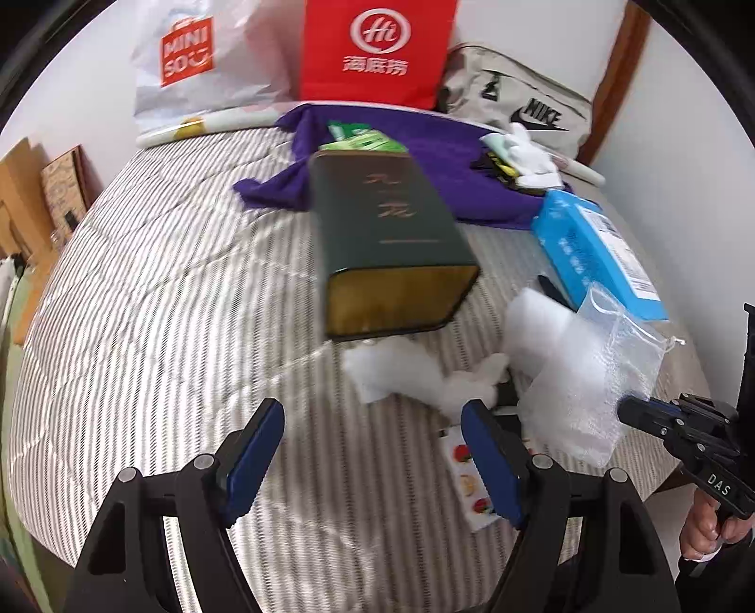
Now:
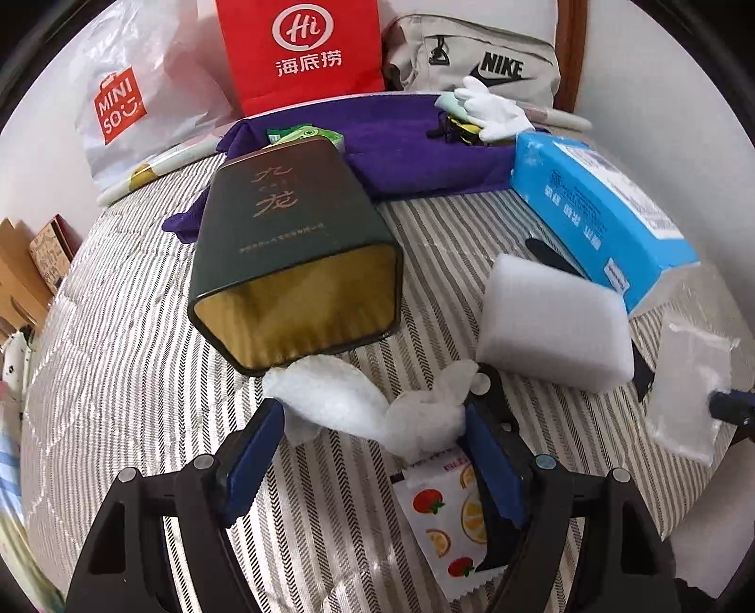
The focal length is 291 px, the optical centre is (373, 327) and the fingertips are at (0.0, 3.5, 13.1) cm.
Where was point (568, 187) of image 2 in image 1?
[579, 244]
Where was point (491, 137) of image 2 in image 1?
[526, 185]
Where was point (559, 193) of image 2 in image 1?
[571, 246]
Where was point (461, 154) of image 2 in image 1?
[501, 195]
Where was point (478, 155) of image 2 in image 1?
[515, 200]
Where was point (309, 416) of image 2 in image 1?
[384, 382]
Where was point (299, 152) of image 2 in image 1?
[398, 165]
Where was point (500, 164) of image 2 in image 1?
[530, 211]
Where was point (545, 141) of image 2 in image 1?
[570, 202]
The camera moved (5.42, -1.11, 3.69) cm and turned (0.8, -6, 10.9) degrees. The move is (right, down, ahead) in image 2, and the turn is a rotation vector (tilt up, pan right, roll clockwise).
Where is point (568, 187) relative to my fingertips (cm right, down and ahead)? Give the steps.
In image 1: (579, 244)
Lens distortion: too large to triangulate
Estimated depth ≈ 14.7 cm
Right of the camera ≈ 13.2 cm
Down from the camera ≈ -9.5 cm
Offset = (right, down, depth) - fingertips = (13.2, -9.5, 14.7) - (0.0, 3.5, 13.1) = (13.2, -13.0, 1.6) cm
Between the fingers? no
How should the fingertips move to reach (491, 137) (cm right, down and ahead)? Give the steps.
In image 1: (526, 185)
Lens distortion: too large to triangulate
Estimated depth ≈ 20.0 cm
Right of the camera ≈ 10.4 cm
Down from the camera ≈ -16.8 cm
Offset = (right, down, depth) - fingertips = (10.4, -16.8, 20.0) - (0.0, 3.5, 13.1) = (10.4, -20.3, 6.9) cm
Between the fingers? no
